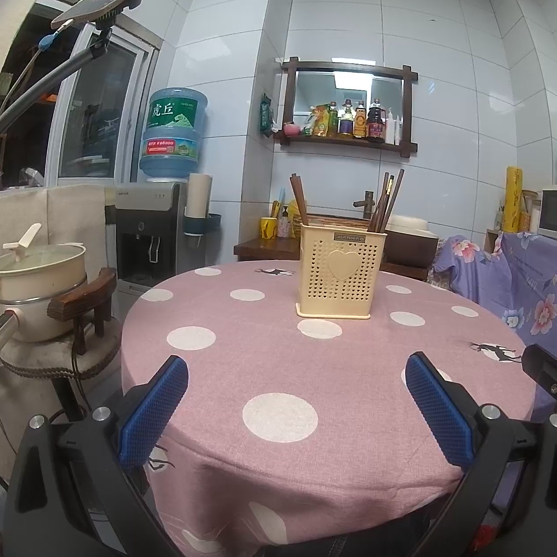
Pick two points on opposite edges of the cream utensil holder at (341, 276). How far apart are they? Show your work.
True span: about 13.2 cm
Opposite edges: (300, 270), (376, 275)
Span in pixels = sqrt((376 - 300)^2 + (275 - 270)^2) = 76 px
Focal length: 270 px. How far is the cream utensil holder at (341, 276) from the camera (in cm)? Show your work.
Depth = focal length * true span / span in pixels = 270 * 13.2 / 76 = 46.9 cm
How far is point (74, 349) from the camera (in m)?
0.41
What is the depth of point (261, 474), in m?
0.17
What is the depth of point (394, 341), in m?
0.40
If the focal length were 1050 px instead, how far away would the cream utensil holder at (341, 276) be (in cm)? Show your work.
Depth = focal length * true span / span in pixels = 1050 * 13.2 / 76 = 182.4 cm
